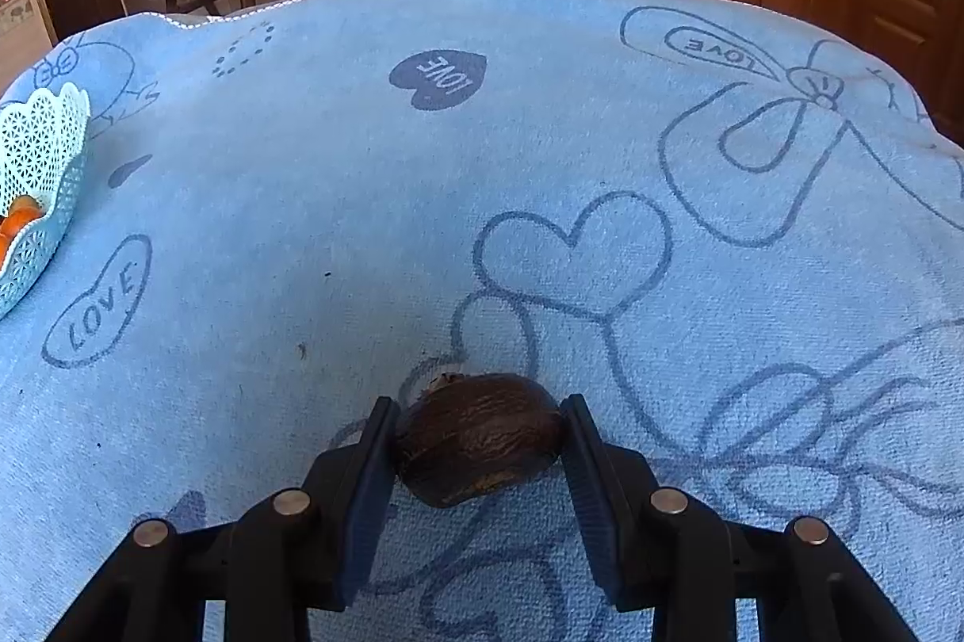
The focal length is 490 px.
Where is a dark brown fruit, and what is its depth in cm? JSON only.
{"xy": [477, 435], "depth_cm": 9.7}
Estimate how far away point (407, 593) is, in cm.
10.7
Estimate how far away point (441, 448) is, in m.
0.10
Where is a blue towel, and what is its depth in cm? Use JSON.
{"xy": [702, 217], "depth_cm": 18.4}
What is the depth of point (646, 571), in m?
0.06
